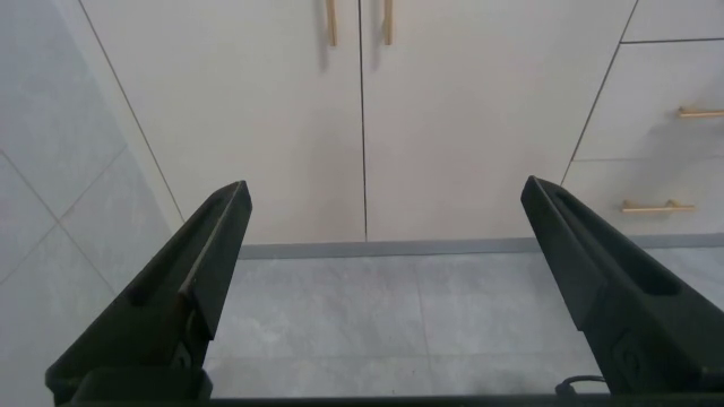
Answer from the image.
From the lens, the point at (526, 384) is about 769 mm away.
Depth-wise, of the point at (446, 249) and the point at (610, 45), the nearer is the point at (610, 45).
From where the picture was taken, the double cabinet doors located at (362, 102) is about 655 mm away.
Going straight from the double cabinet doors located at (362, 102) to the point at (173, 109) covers 334 mm.
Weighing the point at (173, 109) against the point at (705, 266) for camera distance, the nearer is the point at (173, 109).
